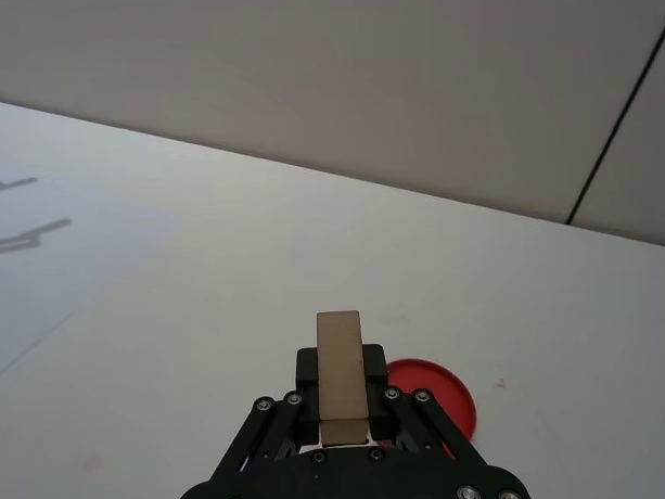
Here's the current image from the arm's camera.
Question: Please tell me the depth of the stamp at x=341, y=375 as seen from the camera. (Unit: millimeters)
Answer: 155 millimeters

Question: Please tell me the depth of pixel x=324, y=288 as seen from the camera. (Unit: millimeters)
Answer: 335 millimeters

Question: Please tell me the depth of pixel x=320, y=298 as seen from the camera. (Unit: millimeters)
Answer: 325 millimeters

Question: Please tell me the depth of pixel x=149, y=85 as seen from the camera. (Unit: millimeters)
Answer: 475 millimeters

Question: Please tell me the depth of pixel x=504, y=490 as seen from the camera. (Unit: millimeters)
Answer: 98 millimeters

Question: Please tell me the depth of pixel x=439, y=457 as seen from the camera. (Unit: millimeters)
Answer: 108 millimeters

